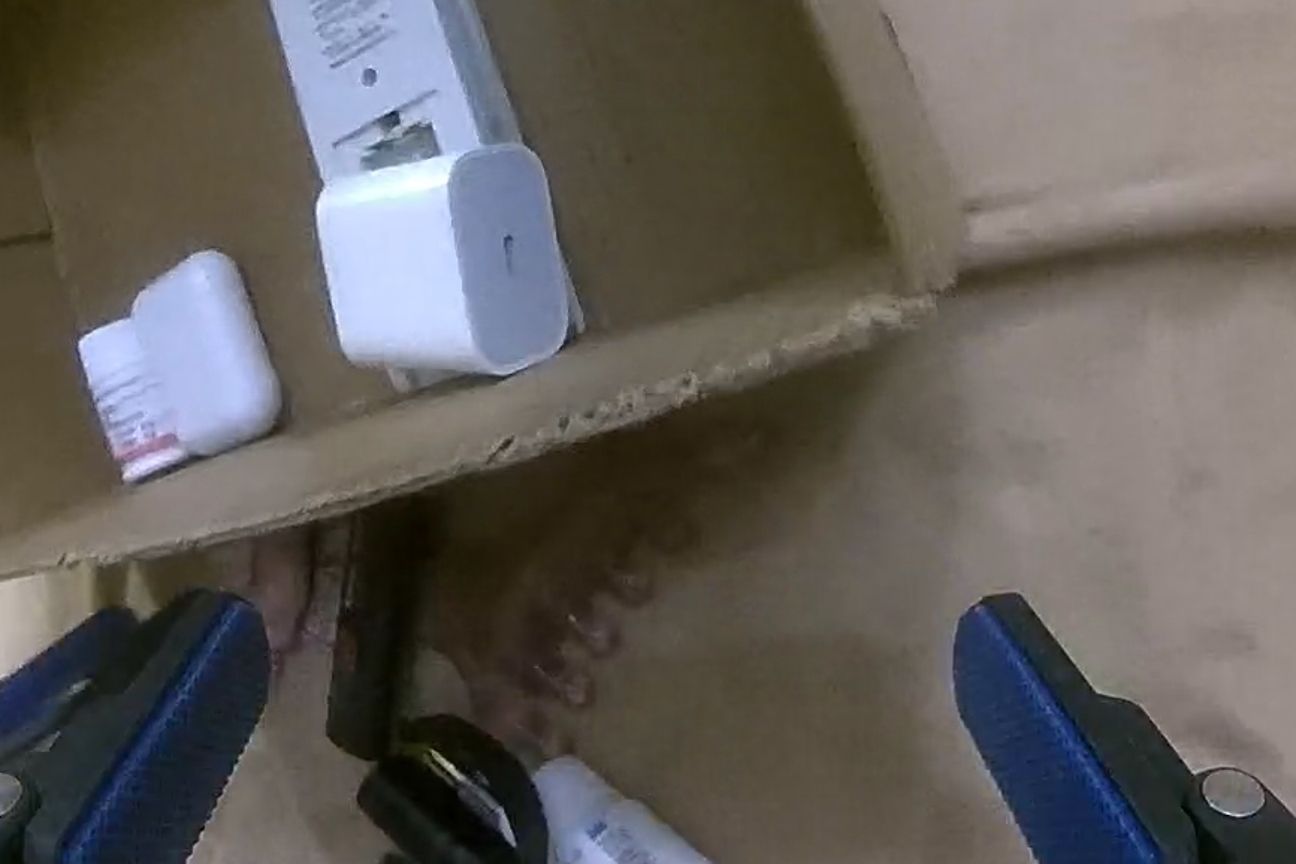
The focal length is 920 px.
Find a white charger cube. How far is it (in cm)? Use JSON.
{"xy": [446, 275], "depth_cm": 16.5}
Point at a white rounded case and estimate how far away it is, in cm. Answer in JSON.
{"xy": [207, 350], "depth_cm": 23.8}
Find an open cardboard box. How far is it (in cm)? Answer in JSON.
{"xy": [476, 440], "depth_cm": 12.0}
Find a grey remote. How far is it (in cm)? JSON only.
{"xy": [371, 21], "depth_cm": 19.4}
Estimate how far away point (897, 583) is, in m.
0.16
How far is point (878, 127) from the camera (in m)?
0.09
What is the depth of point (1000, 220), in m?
0.16
